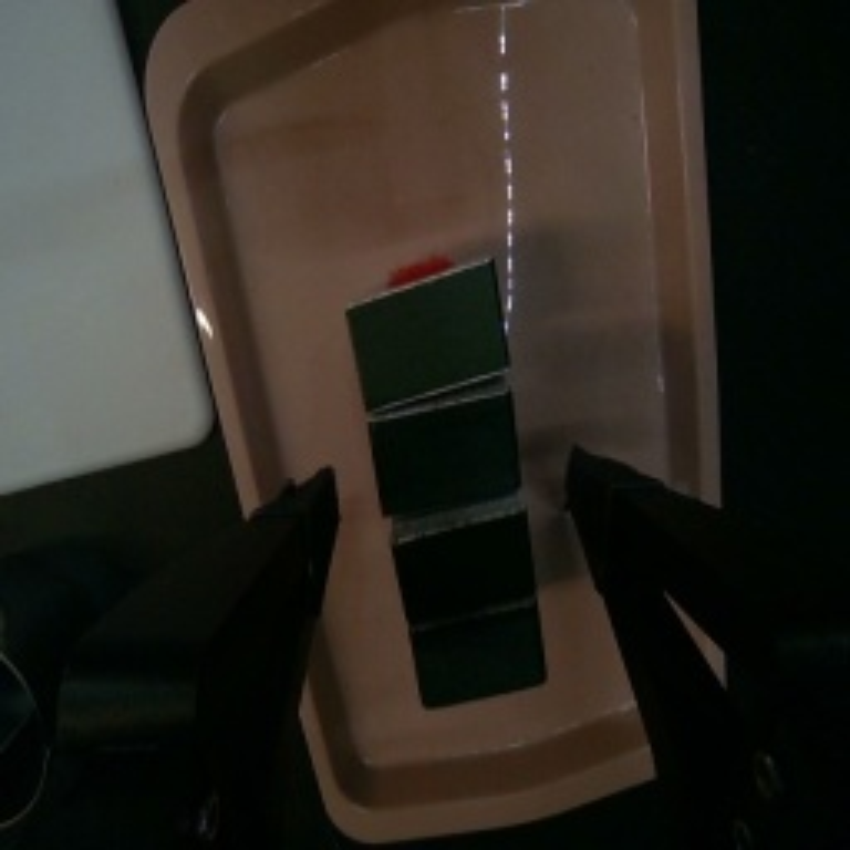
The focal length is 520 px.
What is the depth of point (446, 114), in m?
0.16
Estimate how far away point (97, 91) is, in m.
0.16
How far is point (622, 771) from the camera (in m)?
0.19
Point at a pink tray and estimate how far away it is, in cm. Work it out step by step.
Location: (599, 200)
Edges: (225, 425), (716, 396)
Size in pixels = sqrt((716 - 225)^2 + (425 - 396)^2) = 492 px
Real size ≈ 16.3 cm
Distance from the camera = focal length * real size / size in pixels = 520 * 16.3 / 492 = 17.2 cm
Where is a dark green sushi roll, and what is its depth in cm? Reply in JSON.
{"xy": [443, 483], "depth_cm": 13.9}
